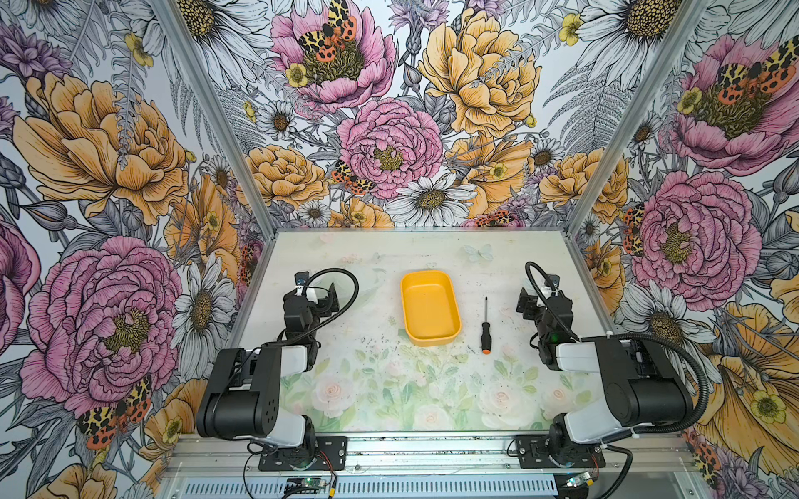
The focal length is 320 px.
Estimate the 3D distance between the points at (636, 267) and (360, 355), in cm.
85.3
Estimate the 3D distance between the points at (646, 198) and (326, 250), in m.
1.030
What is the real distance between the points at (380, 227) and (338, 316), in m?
0.631
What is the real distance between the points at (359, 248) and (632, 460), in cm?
96.4
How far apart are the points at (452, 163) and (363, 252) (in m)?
0.448
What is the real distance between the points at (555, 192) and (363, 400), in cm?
95.4
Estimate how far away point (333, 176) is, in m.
1.098
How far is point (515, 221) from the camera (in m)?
1.264
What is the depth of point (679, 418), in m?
0.453
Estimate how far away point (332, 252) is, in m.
1.172
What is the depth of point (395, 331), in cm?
96.4
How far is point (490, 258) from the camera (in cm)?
115.7
